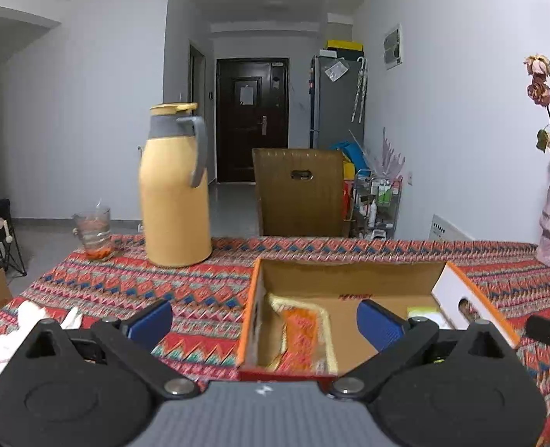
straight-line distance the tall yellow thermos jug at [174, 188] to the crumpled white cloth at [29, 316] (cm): 32.6
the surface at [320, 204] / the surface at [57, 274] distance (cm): 97.8
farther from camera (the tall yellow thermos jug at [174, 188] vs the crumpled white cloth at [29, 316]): tall yellow thermos jug
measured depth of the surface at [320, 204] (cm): 118.9
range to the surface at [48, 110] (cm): 226.3
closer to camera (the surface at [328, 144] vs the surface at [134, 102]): surface at [134, 102]
